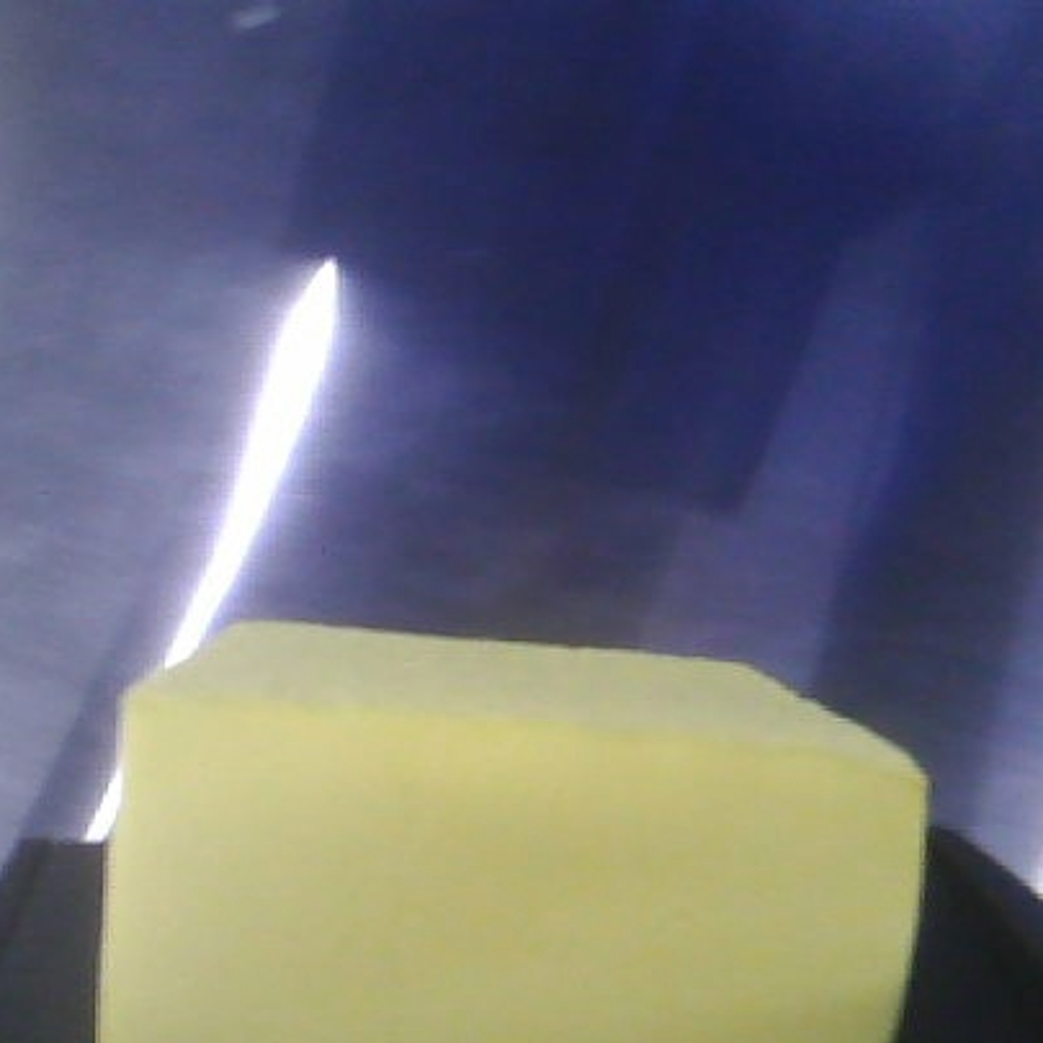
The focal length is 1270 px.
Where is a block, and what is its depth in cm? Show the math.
Pixel: (500, 928)
Edges: (104, 929), (915, 929)
Size in the image = 915 - 104 = 811 px
Actual size ≈ 5.1 cm
Distance from the camera = focal length * actual size / size in the image = 1270 * 5.1 / 811 = 8.0 cm
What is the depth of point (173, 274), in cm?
26.4
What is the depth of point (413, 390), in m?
0.25
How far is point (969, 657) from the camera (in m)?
0.26
